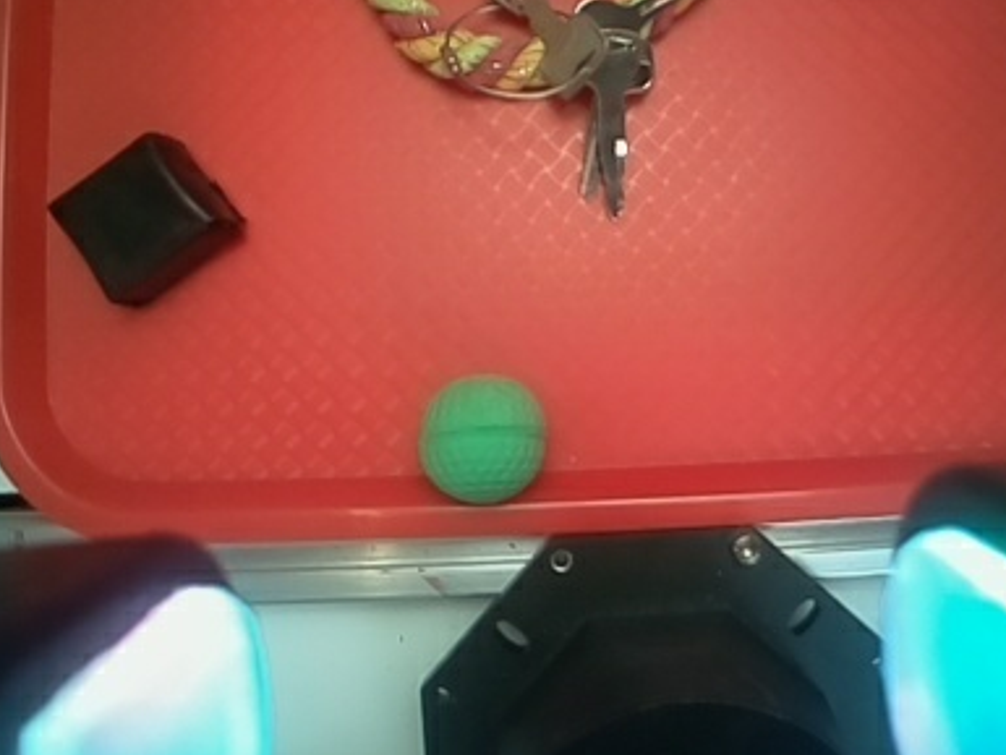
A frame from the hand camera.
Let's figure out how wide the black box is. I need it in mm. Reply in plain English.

Best guess: 49 mm.

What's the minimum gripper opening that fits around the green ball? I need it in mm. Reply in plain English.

Just about 39 mm.

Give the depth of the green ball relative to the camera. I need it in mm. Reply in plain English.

Around 263 mm.

